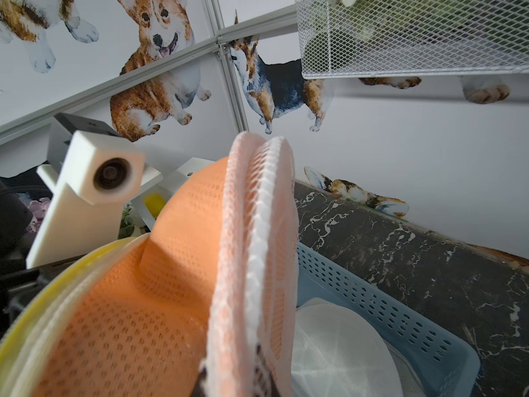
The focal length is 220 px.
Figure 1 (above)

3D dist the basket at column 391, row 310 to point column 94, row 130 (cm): 43.3
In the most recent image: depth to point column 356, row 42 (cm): 34.1
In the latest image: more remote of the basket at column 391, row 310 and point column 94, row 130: basket at column 391, row 310
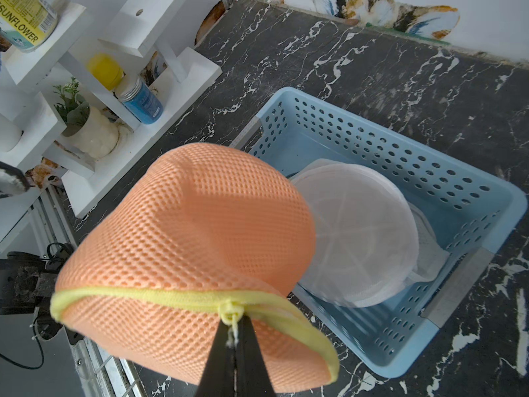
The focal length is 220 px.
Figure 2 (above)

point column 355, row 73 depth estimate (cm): 44.1
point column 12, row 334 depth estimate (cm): 40.6
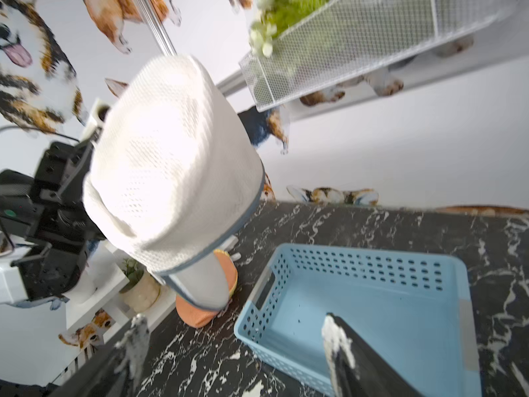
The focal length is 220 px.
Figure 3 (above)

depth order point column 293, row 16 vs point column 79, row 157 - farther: point column 293, row 16
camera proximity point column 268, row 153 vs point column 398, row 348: point column 398, row 348
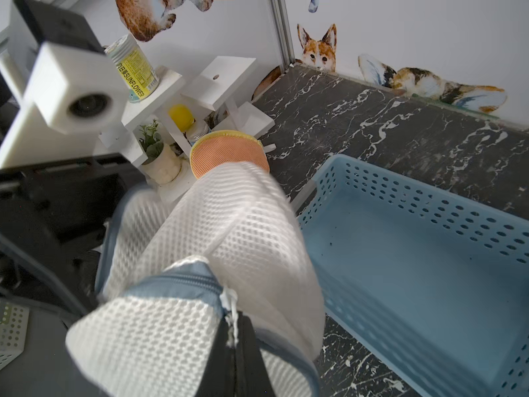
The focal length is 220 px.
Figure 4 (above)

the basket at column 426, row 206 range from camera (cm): 35.6
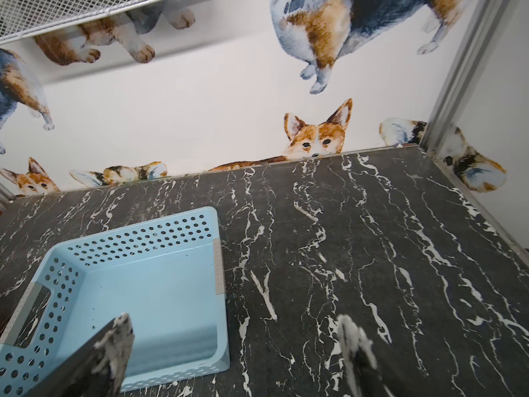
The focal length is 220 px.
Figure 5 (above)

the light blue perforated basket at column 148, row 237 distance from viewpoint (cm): 37.4
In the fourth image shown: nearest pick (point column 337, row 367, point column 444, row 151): point column 337, row 367
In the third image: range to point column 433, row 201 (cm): 57.2
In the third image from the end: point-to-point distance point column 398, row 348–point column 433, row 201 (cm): 35.2
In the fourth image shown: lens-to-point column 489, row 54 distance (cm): 43.1
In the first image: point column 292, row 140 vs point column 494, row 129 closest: point column 494, row 129
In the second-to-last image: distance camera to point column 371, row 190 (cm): 41.1
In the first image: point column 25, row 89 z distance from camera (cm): 42.0
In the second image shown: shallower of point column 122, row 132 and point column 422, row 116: point column 422, row 116
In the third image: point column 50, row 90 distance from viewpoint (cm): 53.4
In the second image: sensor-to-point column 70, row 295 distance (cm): 9.0
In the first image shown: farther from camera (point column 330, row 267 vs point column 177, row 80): point column 177, row 80
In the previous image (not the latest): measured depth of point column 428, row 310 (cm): 33.2
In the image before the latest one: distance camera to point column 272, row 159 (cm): 56.7
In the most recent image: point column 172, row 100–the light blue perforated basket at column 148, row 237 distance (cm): 29.2
